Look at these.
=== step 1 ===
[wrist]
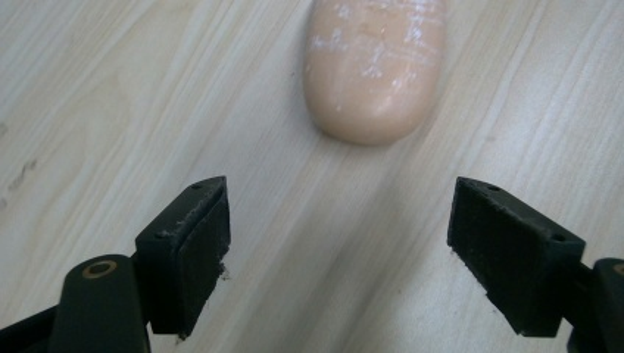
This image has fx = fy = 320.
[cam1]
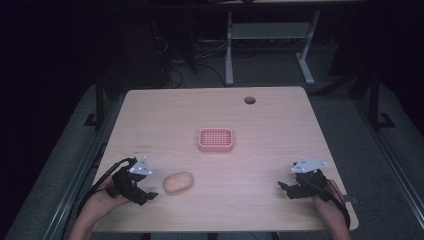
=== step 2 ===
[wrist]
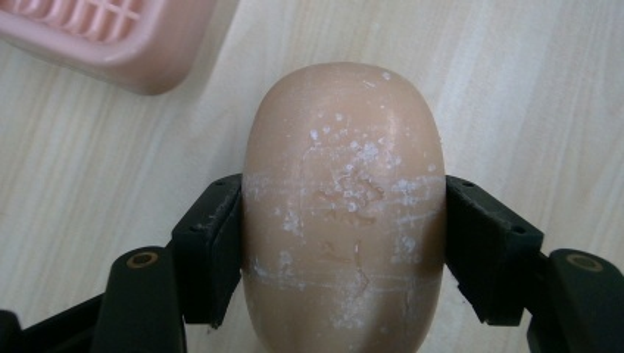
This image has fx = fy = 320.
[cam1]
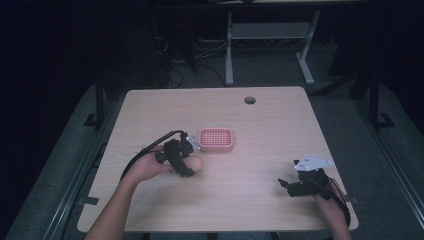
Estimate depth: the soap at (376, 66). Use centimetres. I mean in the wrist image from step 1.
Somewhere near 12.4 cm.
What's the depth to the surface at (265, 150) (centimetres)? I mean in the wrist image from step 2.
Approximately 8.0 cm.
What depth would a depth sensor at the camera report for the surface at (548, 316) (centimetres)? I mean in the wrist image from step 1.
Approximately 6.7 cm.
